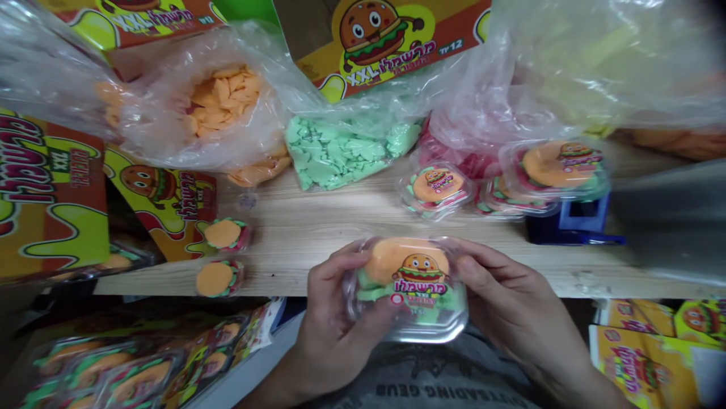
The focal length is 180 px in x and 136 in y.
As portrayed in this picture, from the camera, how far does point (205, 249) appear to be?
31.4cm

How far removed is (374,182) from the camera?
32.7 cm

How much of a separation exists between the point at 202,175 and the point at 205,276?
25.4 cm

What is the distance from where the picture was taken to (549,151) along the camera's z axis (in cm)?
16.3

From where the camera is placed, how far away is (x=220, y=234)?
29.4 centimetres

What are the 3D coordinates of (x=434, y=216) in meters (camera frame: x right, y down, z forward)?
(0.105, 0.027, 0.278)

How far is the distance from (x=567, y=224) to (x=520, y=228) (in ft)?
0.176

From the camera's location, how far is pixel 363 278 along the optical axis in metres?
0.128

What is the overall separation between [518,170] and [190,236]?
1.577ft

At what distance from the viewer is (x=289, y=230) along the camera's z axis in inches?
12.89

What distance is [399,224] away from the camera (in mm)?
302

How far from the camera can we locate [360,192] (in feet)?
1.074

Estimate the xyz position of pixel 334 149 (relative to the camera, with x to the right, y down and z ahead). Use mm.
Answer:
(-55, -119, 297)

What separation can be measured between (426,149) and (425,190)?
0.405ft

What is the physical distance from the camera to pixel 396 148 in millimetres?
299

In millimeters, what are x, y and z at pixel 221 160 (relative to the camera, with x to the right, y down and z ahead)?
(-212, -83, 260)

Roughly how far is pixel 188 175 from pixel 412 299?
444 millimetres

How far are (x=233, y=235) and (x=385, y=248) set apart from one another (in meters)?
0.287
